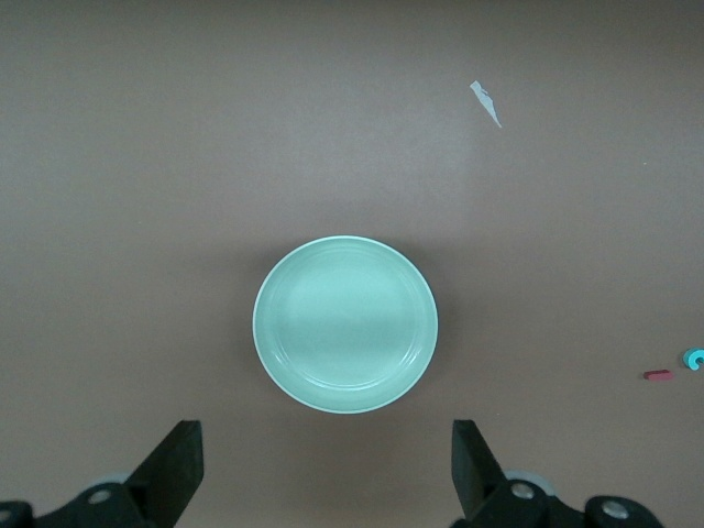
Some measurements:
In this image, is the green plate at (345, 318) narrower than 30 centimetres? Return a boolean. true
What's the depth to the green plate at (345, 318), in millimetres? About 477 millimetres.
